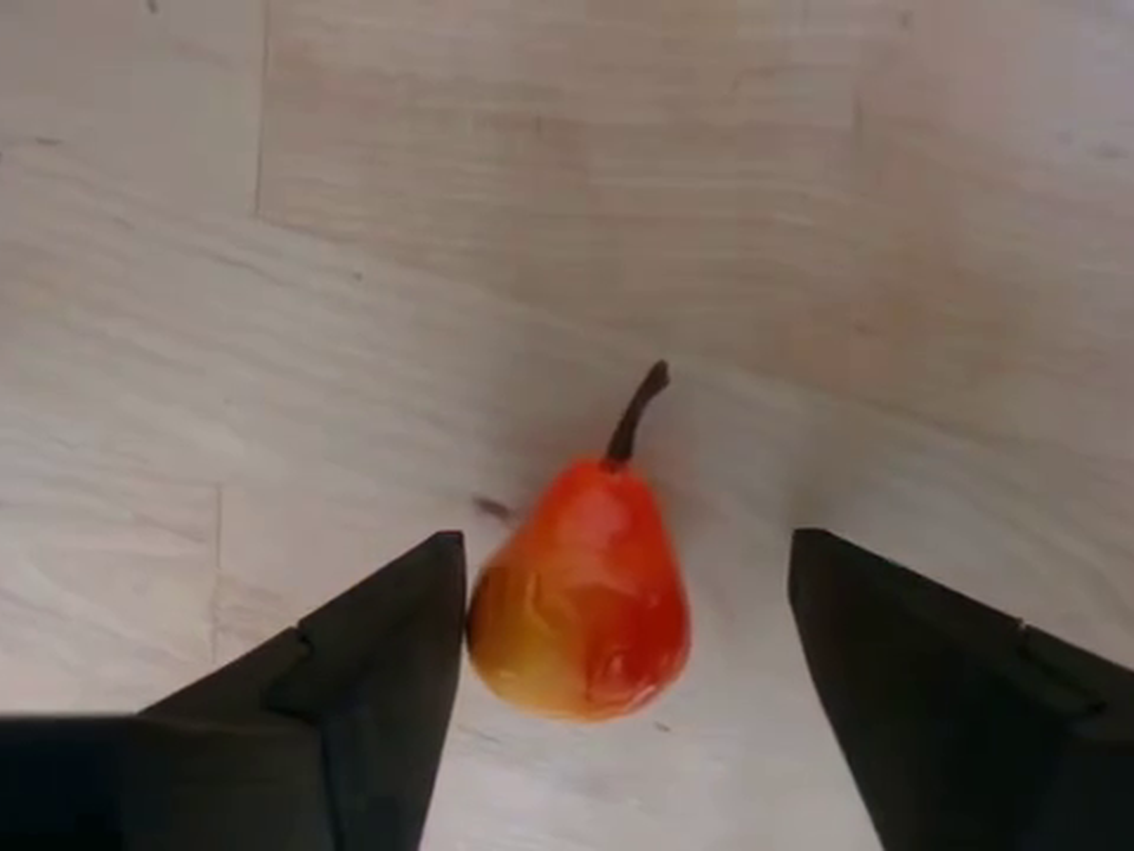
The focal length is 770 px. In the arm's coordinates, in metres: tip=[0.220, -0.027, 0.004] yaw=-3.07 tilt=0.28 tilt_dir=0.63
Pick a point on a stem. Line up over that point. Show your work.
Stem: at (620, 452)
Where the gripper would land: (626, 562)
Gap right in the image ≈ -0.003 m
Gap up in the image ≈ 0.011 m
Image right, in the arm's axes = (cos(yaw), sin(yaw)) = (cos(-3.07), sin(-3.07)) = (-0.997, -0.072)
Image up, in the arm's axes = (-sin(yaw), cos(yaw)) = (0.072, -0.997)
Move = gap right * image right + gap up * image up = -0.003 * (-0.997, -0.072) + 0.011 * (0.072, -0.997) = (0.004, -0.011) m
New position = tip + move = (0.220, -0.027) + (0.004, -0.011) = (0.224, -0.038) m
Length of the move = sqrt(0.004^2 + (-0.011)^2) = 0.012 m
Lined up before moving (within 0.02 m)? 0.012 < 0.02, so yes
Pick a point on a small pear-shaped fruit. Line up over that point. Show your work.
Small pear-shaped fruit: at (577, 606)
Where the gripper would land: (626, 562)
Gap right in the image ≈ -0.005 m
Gap up in the image ≈ 0.000 m
Image right, in the arm's axes = (cos(yaw), sin(yaw)) = (cos(-3.07), sin(-3.07)) = (-0.997, -0.072)
Image up, in the arm's axes = (-sin(yaw), cos(yaw)) = (0.072, -0.997)
Move = gap right * image right + gap up * image up = -0.005 * (-0.997, -0.072) + 0.000 * (0.072, -0.997) = (0.005, 0.000) m
New position = tip + move = (0.220, -0.027) + (0.005, 0.000) = (0.225, -0.027) m
Length of the move = sqrt(0.005^2 + 0.000^2) = 0.005 m
Lined up before moving (within 0.02 m)? 0.005 < 0.02, so yes
